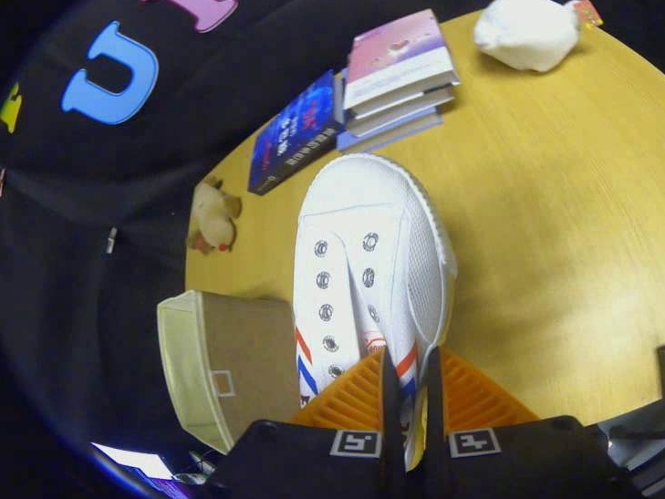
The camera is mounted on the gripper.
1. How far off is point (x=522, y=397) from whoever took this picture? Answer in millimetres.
About 220 mm
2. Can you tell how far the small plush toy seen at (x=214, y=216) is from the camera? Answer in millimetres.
About 647 mm
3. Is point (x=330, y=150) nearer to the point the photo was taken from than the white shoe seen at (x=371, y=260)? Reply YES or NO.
NO
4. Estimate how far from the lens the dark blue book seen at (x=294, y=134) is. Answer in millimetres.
About 502 mm
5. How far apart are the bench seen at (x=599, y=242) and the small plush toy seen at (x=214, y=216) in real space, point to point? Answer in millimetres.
About 690 mm
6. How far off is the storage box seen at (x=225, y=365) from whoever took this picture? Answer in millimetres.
About 338 mm
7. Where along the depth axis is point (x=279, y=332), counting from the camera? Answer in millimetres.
About 429 mm
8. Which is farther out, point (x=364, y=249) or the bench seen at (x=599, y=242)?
The bench seen at (x=599, y=242)
